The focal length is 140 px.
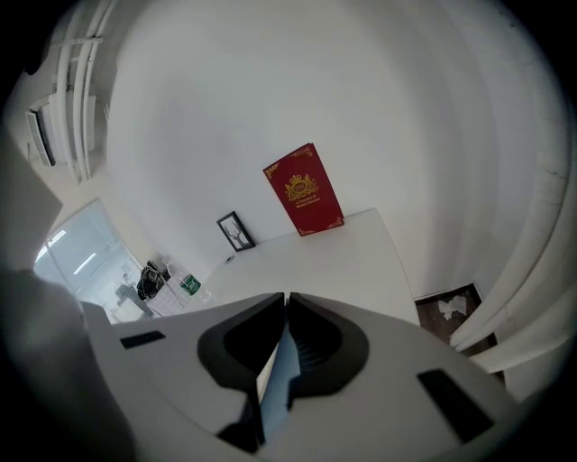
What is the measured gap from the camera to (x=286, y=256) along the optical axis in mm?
450

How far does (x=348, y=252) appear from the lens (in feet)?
1.056

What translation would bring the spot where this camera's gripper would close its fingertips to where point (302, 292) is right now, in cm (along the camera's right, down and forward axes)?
(4.0, 9.8, 18.6)

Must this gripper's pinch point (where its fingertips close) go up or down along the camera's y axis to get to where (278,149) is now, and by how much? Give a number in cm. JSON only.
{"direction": "up", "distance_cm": 30.1}

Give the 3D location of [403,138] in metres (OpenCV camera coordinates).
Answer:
(0.320, -0.244, 0.270)

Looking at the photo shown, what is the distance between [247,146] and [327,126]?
0.270 meters

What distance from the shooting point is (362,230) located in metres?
0.355

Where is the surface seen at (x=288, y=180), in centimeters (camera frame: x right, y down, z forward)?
(0.0, -14.0, 40.6)

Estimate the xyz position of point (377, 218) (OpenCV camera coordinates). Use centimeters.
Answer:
(26.1, -2.3, 35.8)

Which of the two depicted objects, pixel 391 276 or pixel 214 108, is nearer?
pixel 391 276

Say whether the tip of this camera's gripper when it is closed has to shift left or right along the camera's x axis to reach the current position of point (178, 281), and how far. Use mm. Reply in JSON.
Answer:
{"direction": "left", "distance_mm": 384}

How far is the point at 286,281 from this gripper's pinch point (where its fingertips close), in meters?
0.261

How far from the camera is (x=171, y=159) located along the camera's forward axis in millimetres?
552

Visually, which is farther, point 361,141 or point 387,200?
point 387,200

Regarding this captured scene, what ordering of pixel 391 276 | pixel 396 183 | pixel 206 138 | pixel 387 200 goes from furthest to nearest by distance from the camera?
pixel 206 138
pixel 387 200
pixel 396 183
pixel 391 276

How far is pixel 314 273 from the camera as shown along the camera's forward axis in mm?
324

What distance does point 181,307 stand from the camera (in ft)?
4.039

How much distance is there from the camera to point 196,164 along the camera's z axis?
525 mm

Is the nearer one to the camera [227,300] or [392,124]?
[392,124]

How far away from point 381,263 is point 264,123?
0.495 meters

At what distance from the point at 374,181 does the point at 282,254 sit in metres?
0.383

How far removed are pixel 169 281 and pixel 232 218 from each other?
1.521 m

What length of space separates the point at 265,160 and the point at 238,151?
0.369 ft

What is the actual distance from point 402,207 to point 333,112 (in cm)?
36.5

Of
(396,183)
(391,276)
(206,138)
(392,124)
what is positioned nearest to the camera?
(391,276)

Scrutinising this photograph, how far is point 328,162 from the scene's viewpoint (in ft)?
1.256

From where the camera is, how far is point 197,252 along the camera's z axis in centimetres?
94.8
